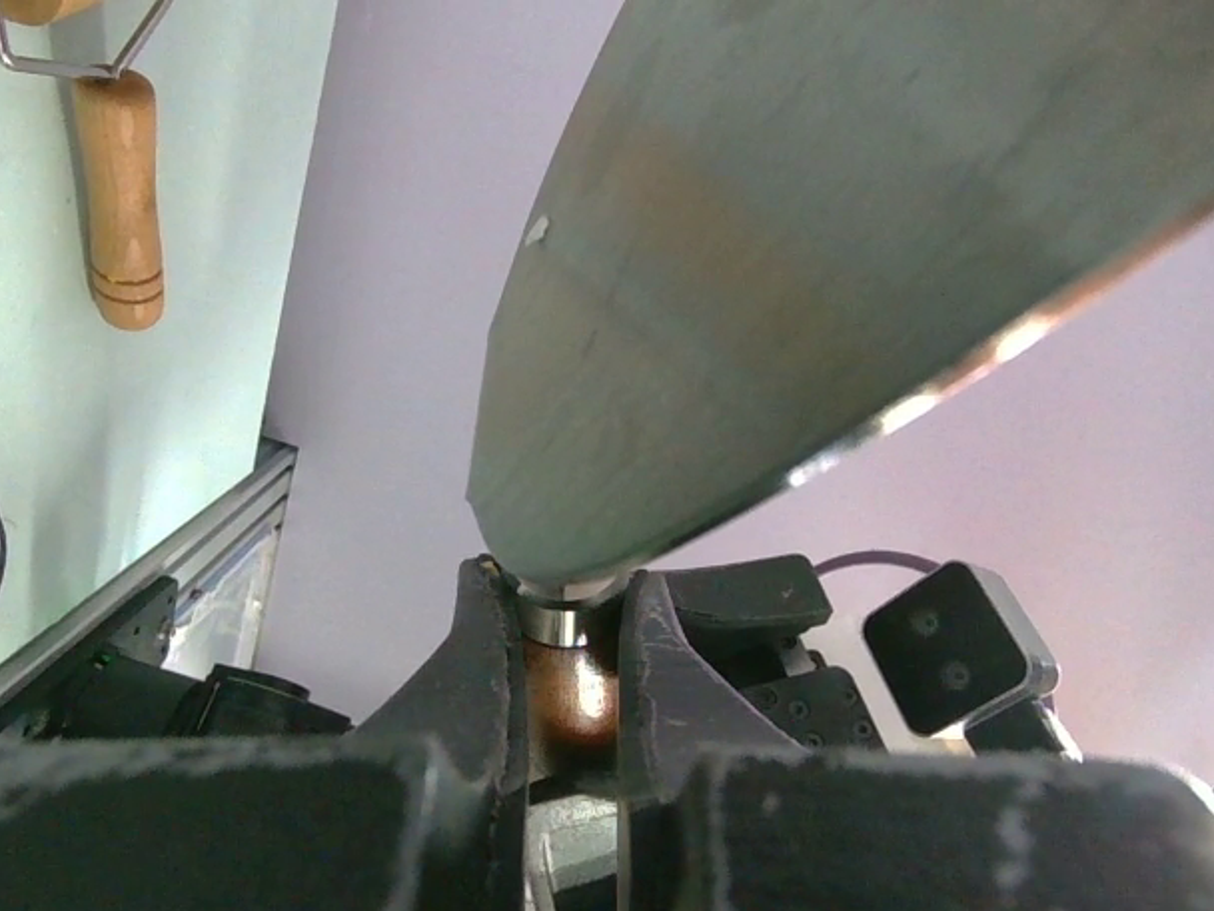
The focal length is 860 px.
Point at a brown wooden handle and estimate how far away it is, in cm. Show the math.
Pixel: (112, 100)
Endpoints: (88, 204), (153, 198)
Span in the image = sqrt((153 - 88)^2 + (204 - 198)^2) = 65 px
Actual span: about 2.6 cm
Distance from the camera = focal length * actual span / span in the image = 860 * 2.6 / 65 = 34.4 cm
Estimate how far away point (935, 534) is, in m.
0.735
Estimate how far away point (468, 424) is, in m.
0.739
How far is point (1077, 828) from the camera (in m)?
0.032
